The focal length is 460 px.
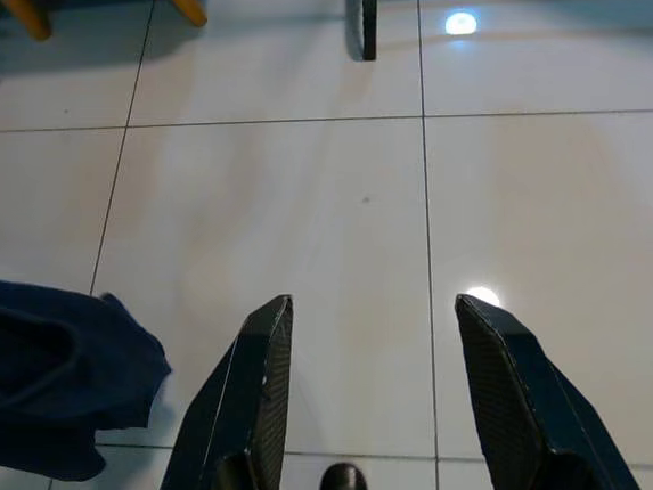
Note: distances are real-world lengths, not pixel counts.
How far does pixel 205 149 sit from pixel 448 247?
47.8 cm

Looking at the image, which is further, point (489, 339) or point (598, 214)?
point (598, 214)

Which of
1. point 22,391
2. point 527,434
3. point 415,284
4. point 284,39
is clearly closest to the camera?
point 527,434

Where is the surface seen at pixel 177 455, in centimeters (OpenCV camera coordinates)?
(-2.2, 3.1, 7.0)

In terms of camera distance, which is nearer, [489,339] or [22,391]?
[489,339]

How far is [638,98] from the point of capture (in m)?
0.839

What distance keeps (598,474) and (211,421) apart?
5.7 cm

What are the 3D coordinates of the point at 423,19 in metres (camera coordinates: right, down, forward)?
(0.192, -0.448, 0.932)

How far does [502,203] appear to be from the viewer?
0.791m

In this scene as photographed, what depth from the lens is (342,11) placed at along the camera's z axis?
3.152 feet

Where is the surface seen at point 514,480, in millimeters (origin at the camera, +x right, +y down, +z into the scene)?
(31, 39, 77)

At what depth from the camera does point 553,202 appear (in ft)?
2.590

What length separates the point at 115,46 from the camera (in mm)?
990

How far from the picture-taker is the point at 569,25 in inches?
35.30

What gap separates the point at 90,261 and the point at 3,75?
0.482 meters

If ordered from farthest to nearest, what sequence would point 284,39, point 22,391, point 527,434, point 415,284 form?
point 284,39, point 415,284, point 22,391, point 527,434

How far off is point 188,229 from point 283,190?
0.181 m

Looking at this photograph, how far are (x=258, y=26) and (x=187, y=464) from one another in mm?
1029

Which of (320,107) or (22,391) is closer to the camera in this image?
(22,391)

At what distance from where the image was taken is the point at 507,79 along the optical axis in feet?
2.852

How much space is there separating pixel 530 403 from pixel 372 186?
762mm

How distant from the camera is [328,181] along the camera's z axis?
2.742 ft

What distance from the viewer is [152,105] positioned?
0.928 metres
